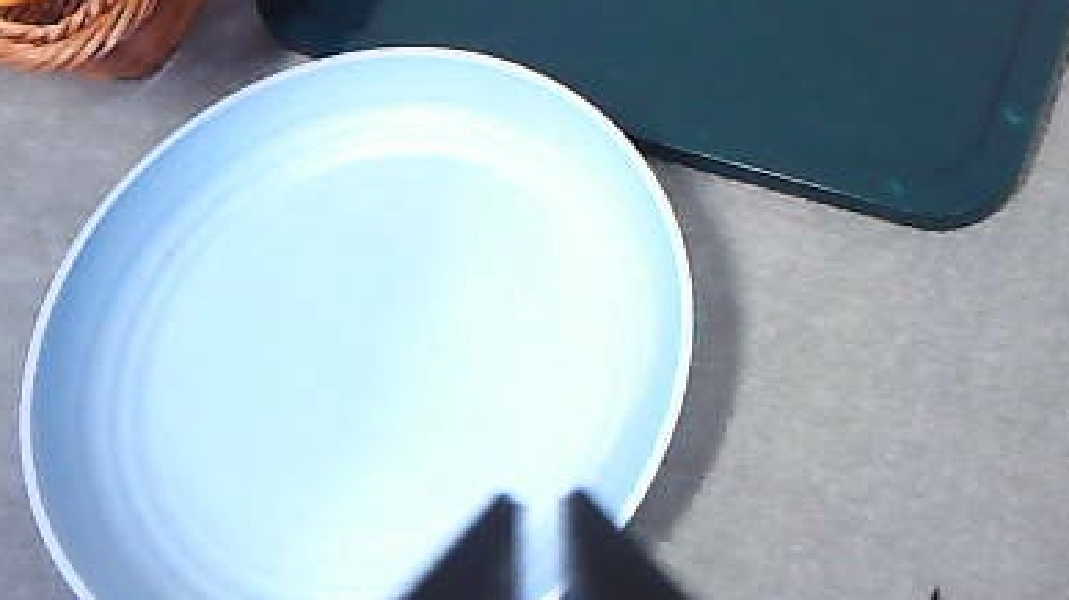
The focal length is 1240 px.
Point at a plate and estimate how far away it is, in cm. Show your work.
Position in the image: (384, 301)
Opposite edges: (25, 469), (686, 256)
Apparent size = √((686 − 25)² + (469 − 256)²) = 694 px
Actual size ≈ 19.3 cm
Distance from the camera = focal length × actual size ÷ apparent size = 1240 × 19.3 ÷ 694 = 34.5 cm
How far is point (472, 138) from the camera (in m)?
0.401
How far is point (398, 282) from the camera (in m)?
0.385
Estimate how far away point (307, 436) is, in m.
0.367
